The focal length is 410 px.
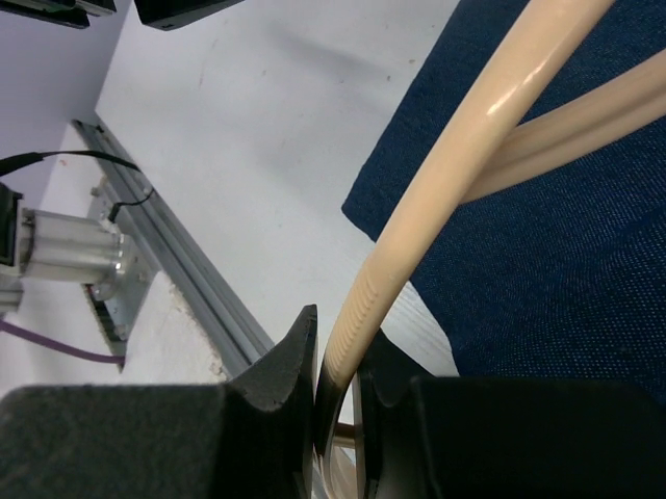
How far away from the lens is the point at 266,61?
310 mm

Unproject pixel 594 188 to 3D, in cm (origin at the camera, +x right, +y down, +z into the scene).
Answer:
(9.4, -2.3, 14.8)

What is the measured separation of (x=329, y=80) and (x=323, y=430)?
0.724 feet

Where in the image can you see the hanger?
[474, 125]

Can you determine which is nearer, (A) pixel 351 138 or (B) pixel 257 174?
(A) pixel 351 138

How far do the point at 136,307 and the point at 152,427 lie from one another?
1.257 ft

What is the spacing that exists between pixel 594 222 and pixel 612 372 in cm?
5.3

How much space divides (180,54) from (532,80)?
0.430 metres

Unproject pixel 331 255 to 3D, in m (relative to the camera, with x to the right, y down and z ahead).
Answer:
(-0.004, 0.002, 0.241)

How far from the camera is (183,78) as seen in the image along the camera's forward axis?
396 mm

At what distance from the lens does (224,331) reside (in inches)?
11.83

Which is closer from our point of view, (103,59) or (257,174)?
(257,174)

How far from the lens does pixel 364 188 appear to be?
0.223 m

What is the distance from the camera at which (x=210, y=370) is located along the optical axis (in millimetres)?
291

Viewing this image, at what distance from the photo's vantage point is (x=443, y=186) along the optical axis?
2.90 inches

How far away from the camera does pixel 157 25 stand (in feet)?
0.630

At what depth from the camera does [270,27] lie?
315 mm

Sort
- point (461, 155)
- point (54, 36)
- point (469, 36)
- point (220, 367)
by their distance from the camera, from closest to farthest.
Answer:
point (461, 155), point (469, 36), point (220, 367), point (54, 36)
